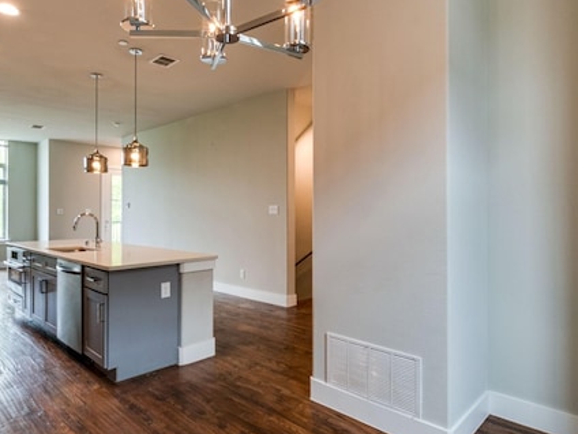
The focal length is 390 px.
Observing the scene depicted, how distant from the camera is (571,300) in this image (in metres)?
2.19

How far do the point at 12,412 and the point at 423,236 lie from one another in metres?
2.70

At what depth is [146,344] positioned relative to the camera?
302 centimetres

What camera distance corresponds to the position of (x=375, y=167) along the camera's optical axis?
228cm

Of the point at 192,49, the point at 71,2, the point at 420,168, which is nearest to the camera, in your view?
the point at 420,168

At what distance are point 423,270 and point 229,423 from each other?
143 centimetres

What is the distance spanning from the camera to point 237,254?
5.76 meters

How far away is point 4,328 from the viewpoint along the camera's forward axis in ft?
13.6

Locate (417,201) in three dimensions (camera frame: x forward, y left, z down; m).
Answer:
(2.11, -0.68, -0.08)

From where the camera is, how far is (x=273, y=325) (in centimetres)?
433

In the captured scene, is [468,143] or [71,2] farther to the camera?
[71,2]

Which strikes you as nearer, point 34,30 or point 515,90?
point 515,90

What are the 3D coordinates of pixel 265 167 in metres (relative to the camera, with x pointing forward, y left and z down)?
(5.36, 0.33, -0.68)

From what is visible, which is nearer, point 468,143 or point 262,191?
point 468,143

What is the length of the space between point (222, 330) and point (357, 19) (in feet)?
10.3

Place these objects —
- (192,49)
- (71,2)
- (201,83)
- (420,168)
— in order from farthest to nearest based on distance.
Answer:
1. (201,83)
2. (192,49)
3. (71,2)
4. (420,168)

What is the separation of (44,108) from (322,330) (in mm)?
5763

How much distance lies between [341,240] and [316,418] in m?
1.08

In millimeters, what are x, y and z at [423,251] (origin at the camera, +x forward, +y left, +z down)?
(2094, -701, 181)

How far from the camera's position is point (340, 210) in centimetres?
246

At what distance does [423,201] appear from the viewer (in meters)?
2.09

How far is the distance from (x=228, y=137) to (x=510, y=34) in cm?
422

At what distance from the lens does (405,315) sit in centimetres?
217
